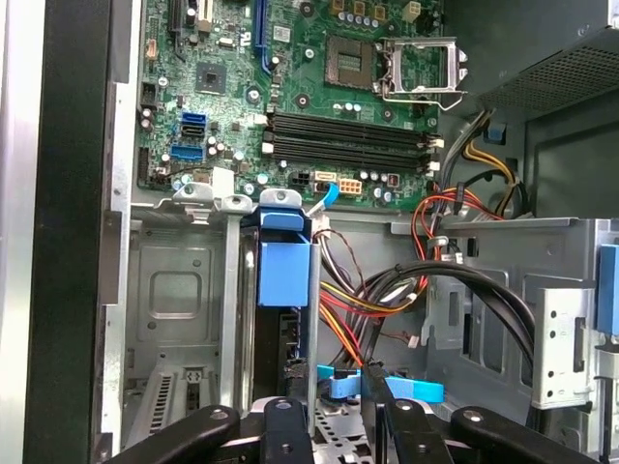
dist the disk at column 285, row 275 to point column 126, row 44	103 millimetres
depth at point column 604, row 160	304 millimetres
the disk at column 285, row 275 vs point column 244, row 160 nearer	the disk at column 285, row 275
depth at point column 75, row 364	124 millimetres
depth to point column 126, row 44	133 millimetres
distance point column 244, row 160 to point column 243, row 390	183 millimetres
lens-to-point column 300, row 173 distance	302 millimetres
